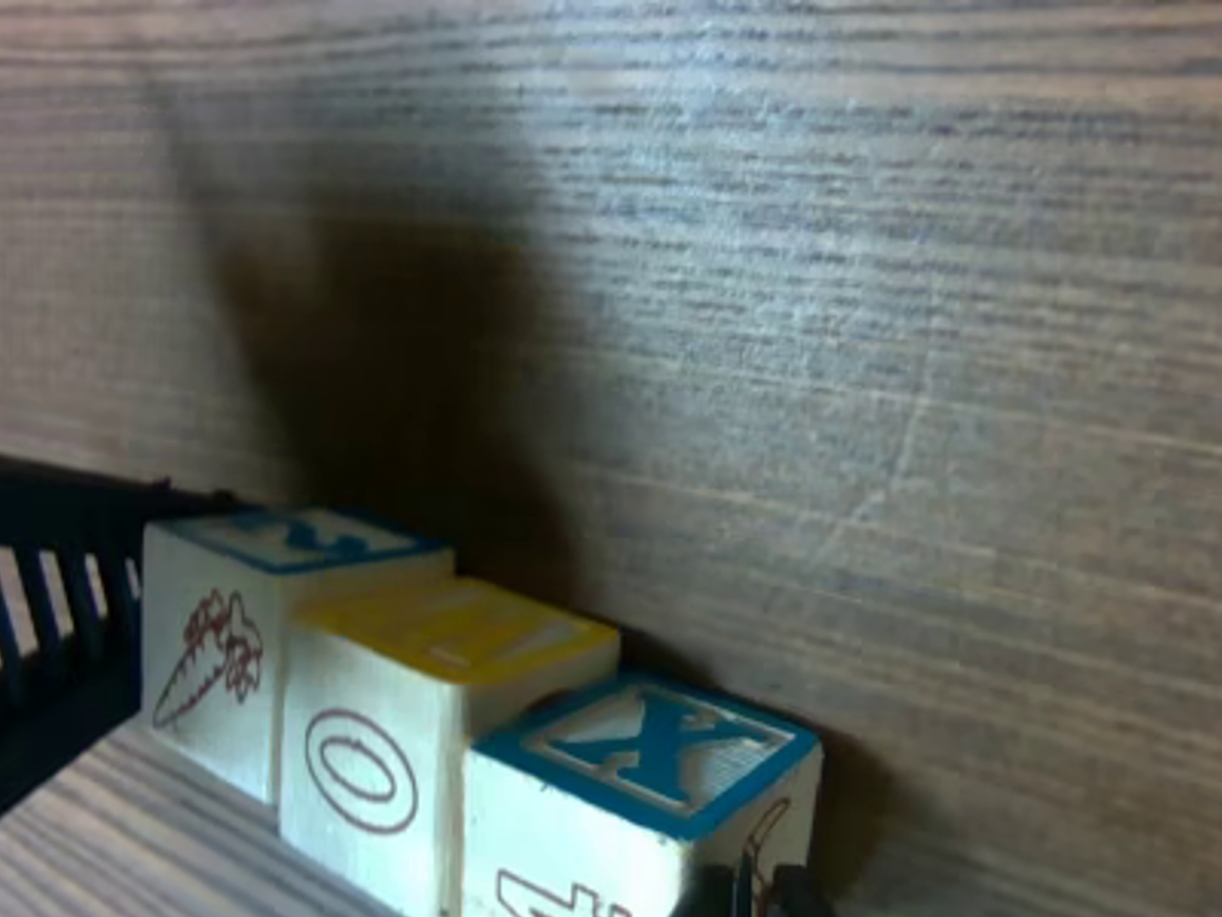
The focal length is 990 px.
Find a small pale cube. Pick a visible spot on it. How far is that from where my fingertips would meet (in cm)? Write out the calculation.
Where the fingertips would meet: at (752, 911), depth ≈ 9.5 cm
Small pale cube: at (245, 563), depth ≈ 11.8 cm
Forward = object depth - fingertip depth = 11.8 - 9.5 = 2.3 cm
Right of the fingertips ≈ -6.1 cm
Down from the fingertips ≈ -3.3 cm
Total distance = sqrt(forward^2 + right^2 + down^2) = sqrt(2.3^2 + (-6.1)^2 + (-3.3)^2) = 7.3 cm
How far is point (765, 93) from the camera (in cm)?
11.2
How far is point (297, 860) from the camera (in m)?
0.170
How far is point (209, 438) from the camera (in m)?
0.166
